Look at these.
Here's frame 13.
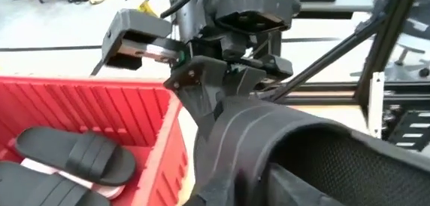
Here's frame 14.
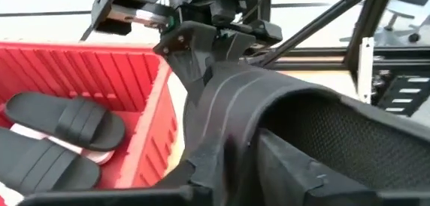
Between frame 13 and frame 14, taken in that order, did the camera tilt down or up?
down

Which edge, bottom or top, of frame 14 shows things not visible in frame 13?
bottom

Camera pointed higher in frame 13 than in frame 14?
yes

